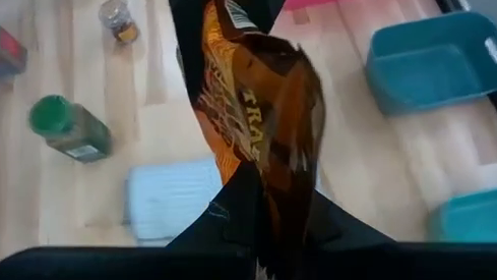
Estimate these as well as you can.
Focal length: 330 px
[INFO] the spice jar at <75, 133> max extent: 4.0 inches
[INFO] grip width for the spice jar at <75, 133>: 2.1 inches
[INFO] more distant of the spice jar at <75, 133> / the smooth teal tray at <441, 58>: The smooth teal tray
